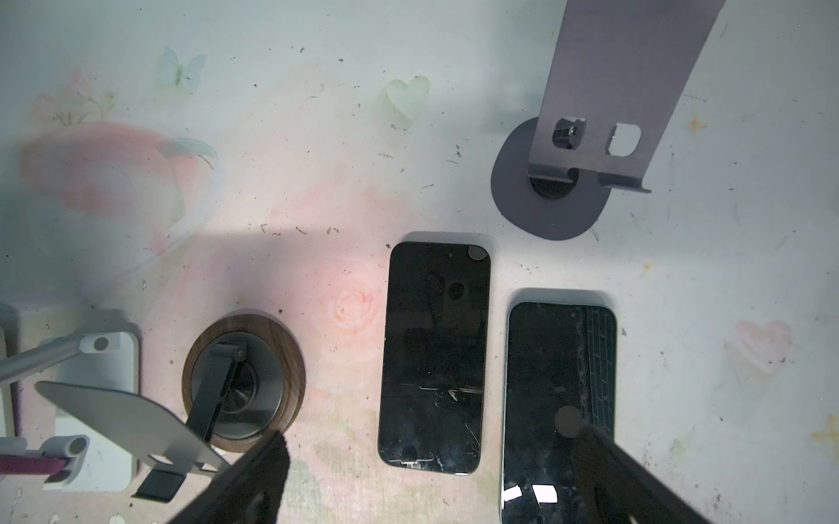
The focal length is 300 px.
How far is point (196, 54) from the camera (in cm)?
25.0
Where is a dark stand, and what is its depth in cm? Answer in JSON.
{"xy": [535, 218], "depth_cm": 21.6}
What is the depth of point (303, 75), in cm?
24.0
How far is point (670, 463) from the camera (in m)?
0.198
